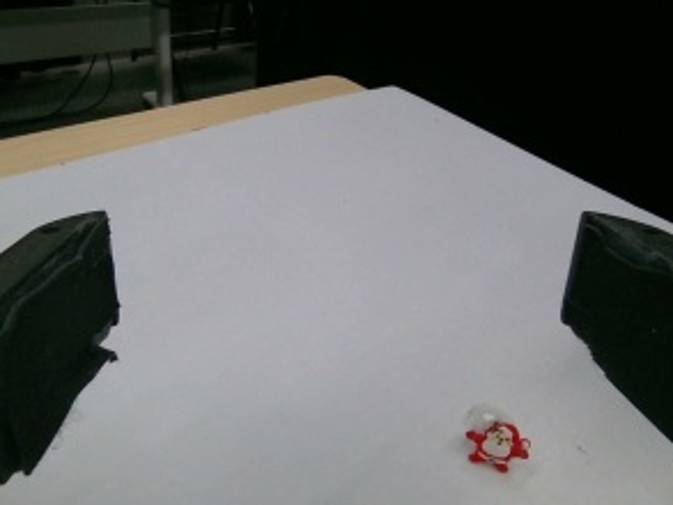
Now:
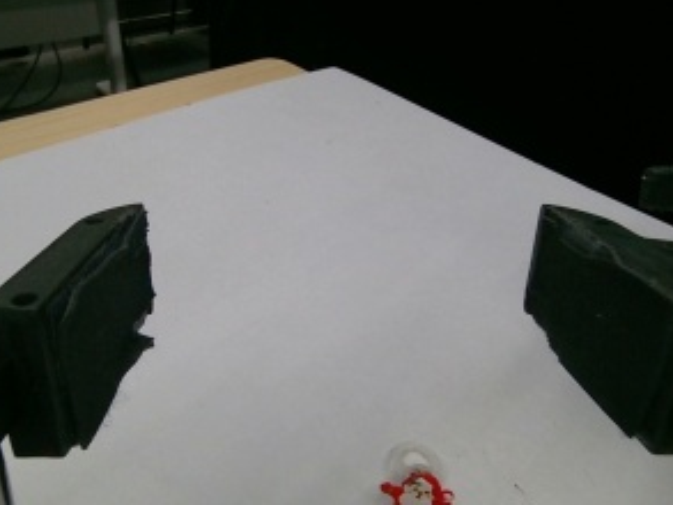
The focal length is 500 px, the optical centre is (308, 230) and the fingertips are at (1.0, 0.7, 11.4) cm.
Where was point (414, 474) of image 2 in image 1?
[497, 423]
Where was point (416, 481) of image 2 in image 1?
[498, 428]
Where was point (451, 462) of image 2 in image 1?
[521, 423]
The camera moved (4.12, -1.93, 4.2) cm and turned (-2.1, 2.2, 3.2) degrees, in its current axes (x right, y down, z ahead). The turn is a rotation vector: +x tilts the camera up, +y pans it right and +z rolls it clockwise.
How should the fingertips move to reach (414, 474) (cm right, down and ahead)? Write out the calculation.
Same point in image 1: (497, 423)
Lens distortion: small
Without the rotation = (497, 423) rotated by (2.1, -2.2, -3.2) degrees = (483, 390)
Parallax in y = 390 - 474 = -84 px
Pixels from centre = 390 - 230 = 160 px
Depth = (focal length * move down - pixels from centre * move ahead) / parallax = (500 * (-1.93) - 160 * 4.2) / (-84) = (-965 - 672) / (-84) = -1637 / (-84) = 19.5 cm
Right of the camera = (x - centre x) * depth / focal length = (414 - 308) * 19.5 / 500 = 4.1 cm
Down from the camera = (y - centre y) * depth / focal length = (474 - 230) * 19.5 / 500 = 9.5 cm
Offset = (right, down, depth) - fingertips = (4.1, 9.5, 19.5) - (1.0, 0.7, 11.4) = (3.1, 8.8, 8.1) cm
Between the fingers? no
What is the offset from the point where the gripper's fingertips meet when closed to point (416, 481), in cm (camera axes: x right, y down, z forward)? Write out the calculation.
Same point in image 1: (498, 428)
Lens distortion: small
Without the rotation = (498, 428) rotated by (2.1, -2.2, -3.2) degrees = (484, 394)
Parallax in y = 394 - 481 = -87 px
Pixels from centre = 394 - 230 = 164 px
Depth = (focal length * move down - pixels from centre * move ahead) / parallax = (500 * (-1.93) - 164 * 4.2) / (-87) = (-965 - 688.8) / (-87) = -1653.8 / (-87) = 19.0 cm
Right of the camera = (x - centre x) * depth / focal length = (416 - 308) * 19.0 / 500 = 4.1 cm
Down from the camera = (y - centre y) * depth / focal length = (481 - 230) * 19.0 / 500 = 9.5 cm
Offset = (right, down, depth) - fingertips = (4.1, 9.5, 19.0) - (1.0, 0.7, 11.4) = (3.1, 8.8, 7.6) cm
Between the fingers? no
